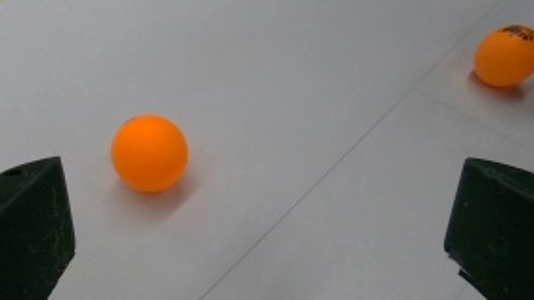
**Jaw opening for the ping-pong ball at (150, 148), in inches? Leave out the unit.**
1.5

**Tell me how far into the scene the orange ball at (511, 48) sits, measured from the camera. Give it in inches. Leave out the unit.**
10.7

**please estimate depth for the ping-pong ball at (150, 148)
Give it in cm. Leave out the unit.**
20.3

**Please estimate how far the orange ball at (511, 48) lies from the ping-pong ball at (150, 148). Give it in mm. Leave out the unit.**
247

